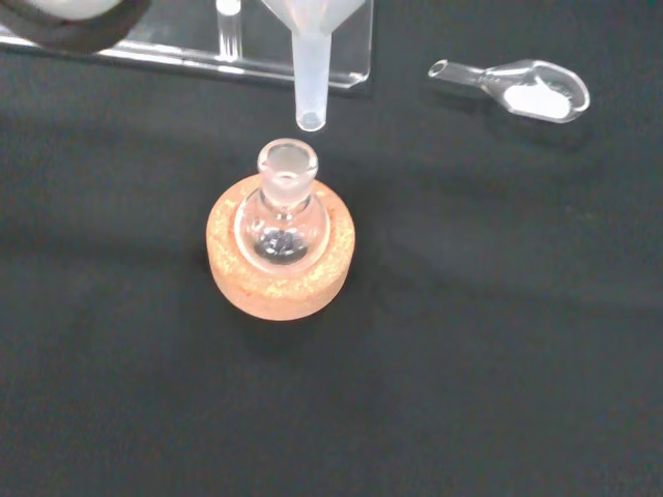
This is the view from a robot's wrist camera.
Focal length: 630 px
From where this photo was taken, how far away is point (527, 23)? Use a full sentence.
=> The depth of point (527, 23) is 469 mm.
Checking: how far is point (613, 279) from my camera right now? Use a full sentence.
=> Judging by eye, point (613, 279) is 376 mm from the camera.
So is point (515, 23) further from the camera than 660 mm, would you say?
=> Nope.
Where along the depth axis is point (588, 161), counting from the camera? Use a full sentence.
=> Point (588, 161) lies at roughly 415 mm from the camera.
